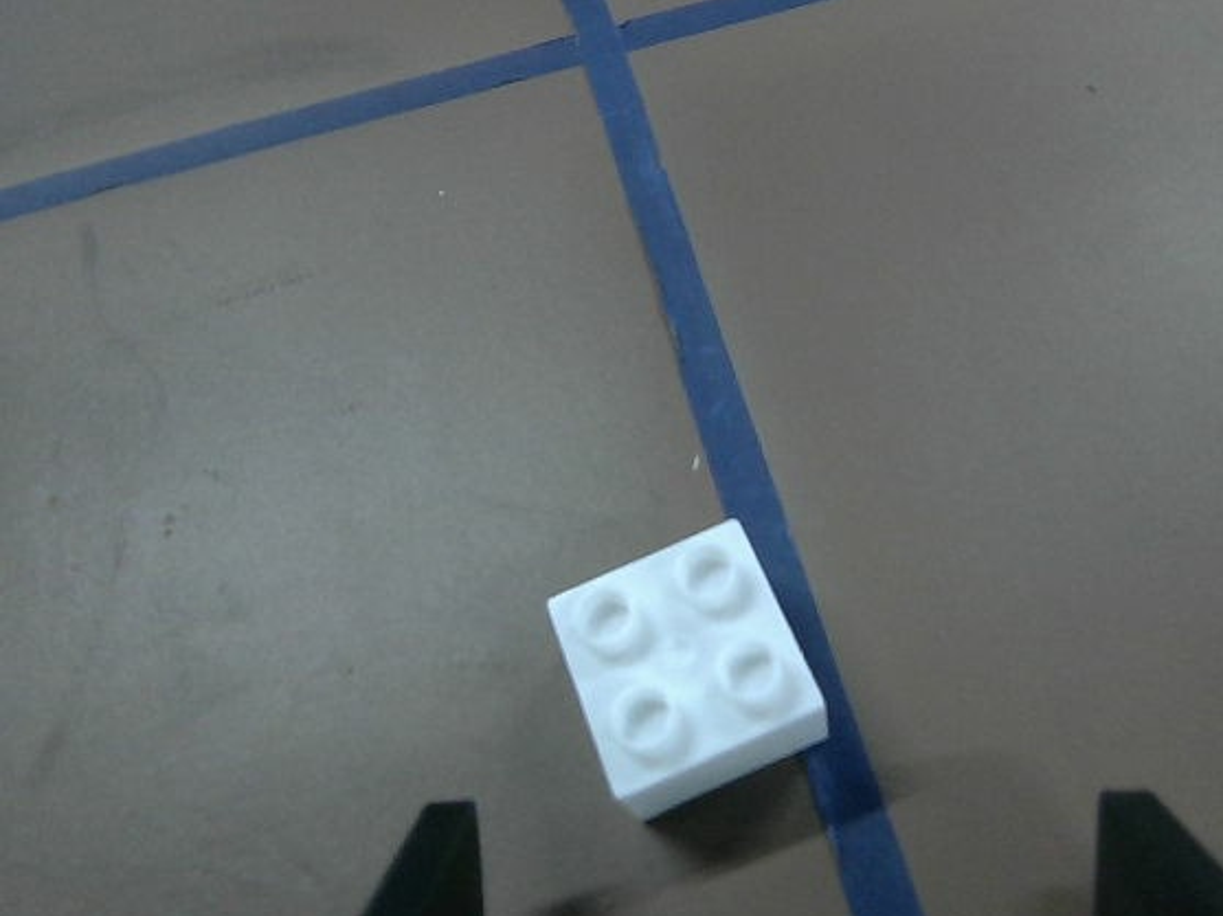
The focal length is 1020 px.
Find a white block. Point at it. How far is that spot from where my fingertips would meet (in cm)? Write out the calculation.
Where the fingertips would meet: pixel (784, 829), depth ≈ 16.0 cm
White block: pixel (694, 686), depth ≈ 14.2 cm
Ahead = object depth − fingertip depth = 14.2 − 16.0 = -1.8 cm
Right of the fingertips ≈ -1.4 cm
Down from the fingertips ≈ -2.7 cm
Straight-line distance = √(ahead² + right² + down²) = √((-1.8)² + (-1.4)² + (-2.7)²) = 3.5 cm
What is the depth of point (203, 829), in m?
0.160
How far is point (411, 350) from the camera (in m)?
0.200
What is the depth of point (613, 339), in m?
0.197
